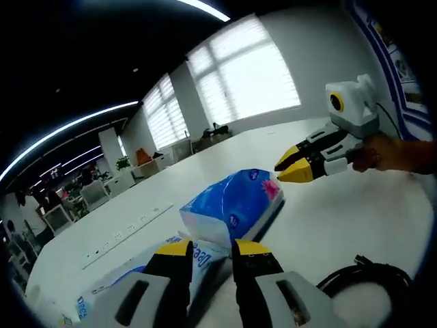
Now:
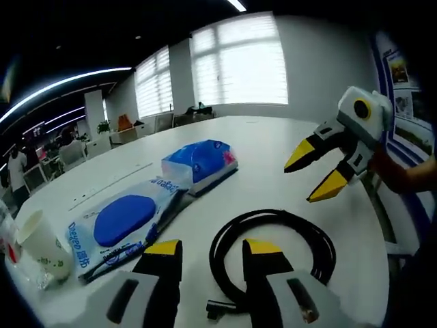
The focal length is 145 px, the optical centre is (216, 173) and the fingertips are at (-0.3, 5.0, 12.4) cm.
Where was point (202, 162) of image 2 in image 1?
[239, 209]
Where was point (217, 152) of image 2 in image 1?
[255, 185]
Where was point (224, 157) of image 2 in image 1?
[266, 189]
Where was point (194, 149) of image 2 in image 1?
[224, 189]
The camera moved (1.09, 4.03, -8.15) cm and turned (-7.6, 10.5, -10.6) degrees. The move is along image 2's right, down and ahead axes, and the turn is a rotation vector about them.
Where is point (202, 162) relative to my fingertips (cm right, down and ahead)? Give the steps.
In image 1: (239, 209)
Lens distortion: small
Without the rotation = (239, 209) rotated by (7.6, -10.5, 10.6) degrees = (207, 190)
Parallax in y = 190 - 162 = 28 px
Pixels from centre = 190 - 173 = 17 px
Depth = (focal length · move down - pixels from centre · move ahead) / parallax = (145 · 4.03 - 17 · (-8.15)) / 28 = (584.35 - (-138.55)) / 28 = 722.9 / 28 = 25.8 cm
Right of the camera = (x - centre x) · depth / focal length = (202 - 216) · 25.8 / 145 = -2.5 cm
Down from the camera = (y - centre y) · depth / focal length = (162 - 173) · 25.8 / 145 = -2.0 cm
From the fingertips = (right, down, depth) - fingertips = (-2.5, -2.0, 25.8) - (-0.3, 5.0, 12.4) = (-2.2, -7.0, 13.4) cm
Between the fingers? no
